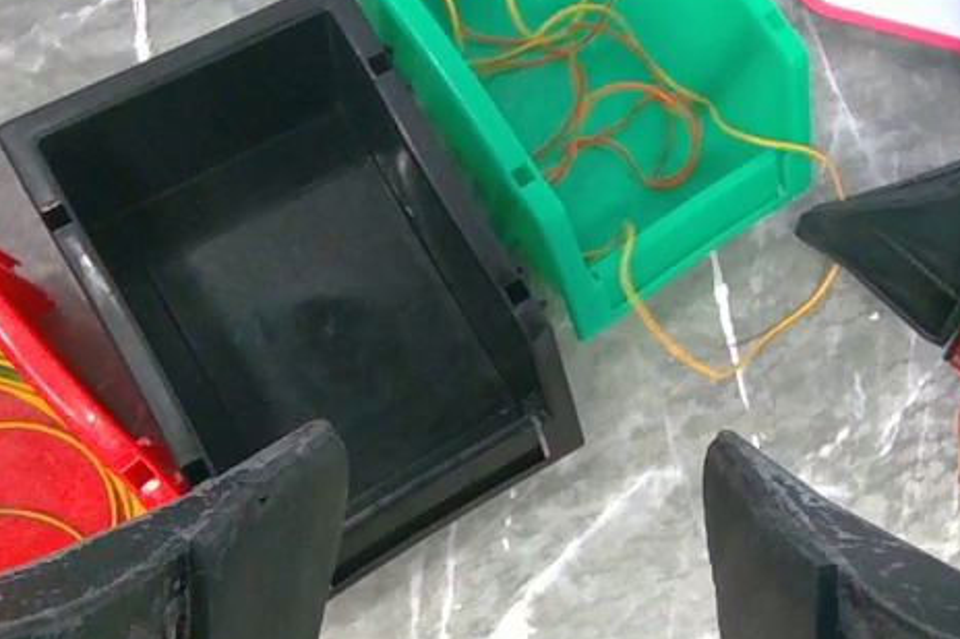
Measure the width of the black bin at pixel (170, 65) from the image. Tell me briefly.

Around 4.7 inches across.

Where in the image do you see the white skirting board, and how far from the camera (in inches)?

This image doesn't seem to have a white skirting board in it.

